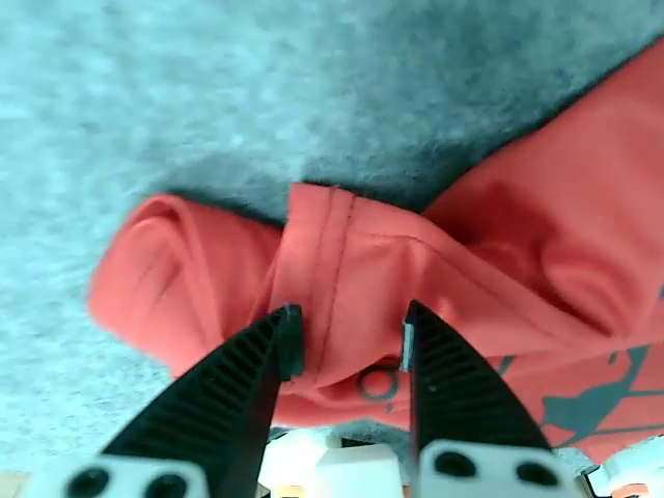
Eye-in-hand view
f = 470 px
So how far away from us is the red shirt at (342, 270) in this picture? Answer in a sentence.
Judging by eye, the red shirt at (342, 270) is 0.140m from the camera.
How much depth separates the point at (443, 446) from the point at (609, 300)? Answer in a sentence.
Relative to the point at (443, 446), the point at (609, 300) is further back by 0.060m.
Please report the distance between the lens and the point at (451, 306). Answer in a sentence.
Relative to the camera, the point at (451, 306) sits at a depth of 0.135m.
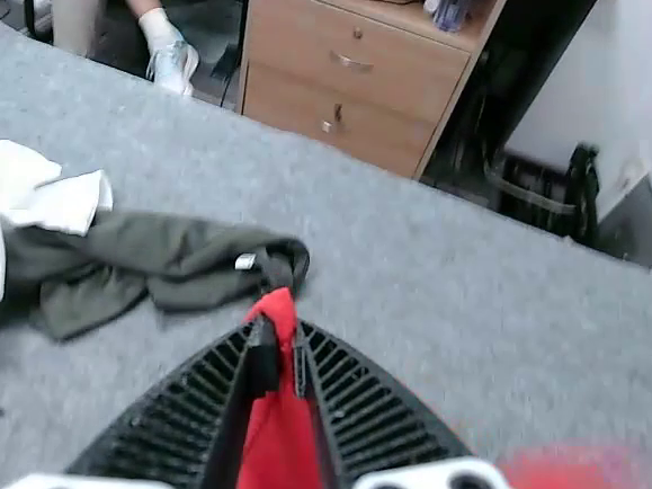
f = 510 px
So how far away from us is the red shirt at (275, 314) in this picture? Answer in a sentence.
Judging by eye, the red shirt at (275, 314) is 0.134m from the camera.
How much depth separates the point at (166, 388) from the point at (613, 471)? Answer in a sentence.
Relative to the point at (166, 388), the point at (613, 471) is further back by 0.286m.
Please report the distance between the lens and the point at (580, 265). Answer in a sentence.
Relative to the camera, the point at (580, 265) sits at a depth of 0.517m.
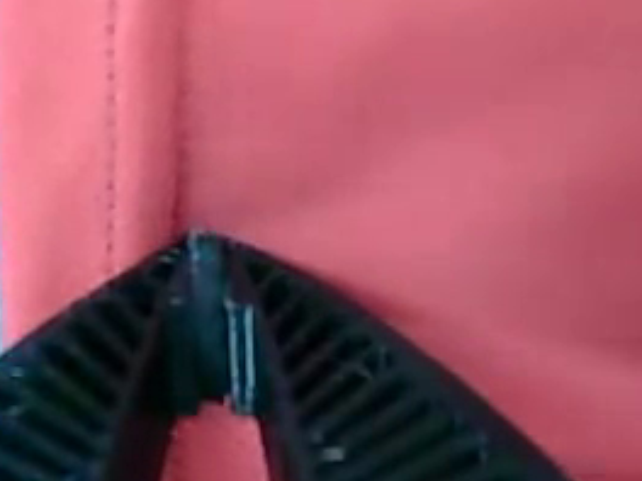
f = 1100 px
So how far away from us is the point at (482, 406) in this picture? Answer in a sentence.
Judging by eye, the point at (482, 406) is 0.103m from the camera.
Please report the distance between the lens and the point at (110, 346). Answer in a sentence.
Relative to the camera, the point at (110, 346) sits at a depth of 0.111m.
